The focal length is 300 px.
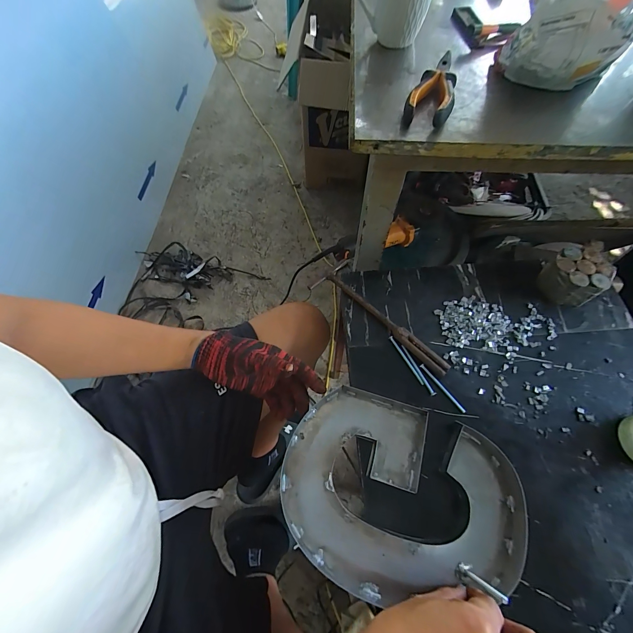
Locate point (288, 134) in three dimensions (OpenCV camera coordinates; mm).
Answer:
(-141, -914, 1508)

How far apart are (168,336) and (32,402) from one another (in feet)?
0.516

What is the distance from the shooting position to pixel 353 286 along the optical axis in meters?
0.463

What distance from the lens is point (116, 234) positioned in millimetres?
1177

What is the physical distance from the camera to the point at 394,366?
1.348 ft

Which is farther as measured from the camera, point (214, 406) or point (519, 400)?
point (214, 406)

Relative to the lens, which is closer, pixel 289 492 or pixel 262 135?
pixel 289 492

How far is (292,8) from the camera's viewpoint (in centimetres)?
126.3

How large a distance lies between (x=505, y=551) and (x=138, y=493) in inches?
15.94

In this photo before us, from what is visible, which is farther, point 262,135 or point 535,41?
point 262,135

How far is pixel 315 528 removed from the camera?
1.091ft

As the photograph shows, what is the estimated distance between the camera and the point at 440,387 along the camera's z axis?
1.286 ft

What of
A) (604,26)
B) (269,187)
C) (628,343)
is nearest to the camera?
(604,26)

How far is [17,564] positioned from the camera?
0.201 m

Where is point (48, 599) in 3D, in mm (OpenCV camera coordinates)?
(-190, 200, 213)

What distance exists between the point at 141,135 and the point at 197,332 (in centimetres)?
135.1

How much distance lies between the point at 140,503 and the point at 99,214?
3.983 ft

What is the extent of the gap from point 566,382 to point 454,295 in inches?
7.00

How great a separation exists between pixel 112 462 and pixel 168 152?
135.6 centimetres

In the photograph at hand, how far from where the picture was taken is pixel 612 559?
0.315m

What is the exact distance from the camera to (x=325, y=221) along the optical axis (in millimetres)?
1287

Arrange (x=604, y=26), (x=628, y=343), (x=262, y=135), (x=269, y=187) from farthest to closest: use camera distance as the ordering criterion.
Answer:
(x=262, y=135) > (x=269, y=187) > (x=628, y=343) > (x=604, y=26)

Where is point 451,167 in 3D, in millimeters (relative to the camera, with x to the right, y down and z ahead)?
(182, -200, 404)
